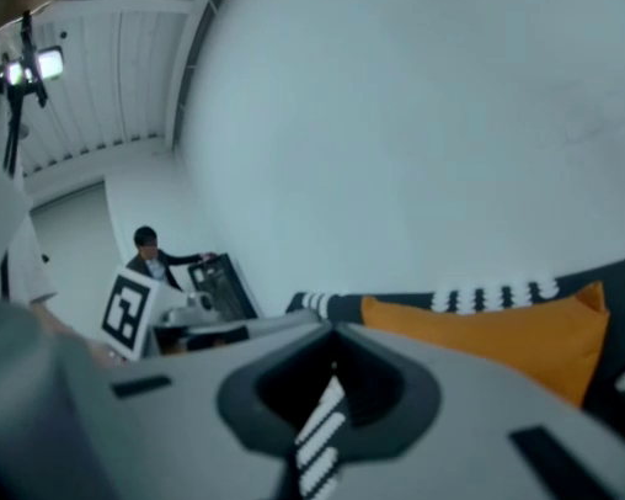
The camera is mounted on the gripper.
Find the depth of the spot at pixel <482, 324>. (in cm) That's 22.4 centimetres.
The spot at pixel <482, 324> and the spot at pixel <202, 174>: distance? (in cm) Roughly 208.5 centimetres.
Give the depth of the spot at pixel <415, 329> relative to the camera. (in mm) Depth: 311 millimetres.
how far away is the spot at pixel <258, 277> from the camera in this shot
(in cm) About 136.1 centimetres.
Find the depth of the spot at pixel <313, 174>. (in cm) Its depth is about 63.0 centimetres.
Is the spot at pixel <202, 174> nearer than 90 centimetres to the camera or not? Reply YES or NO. NO
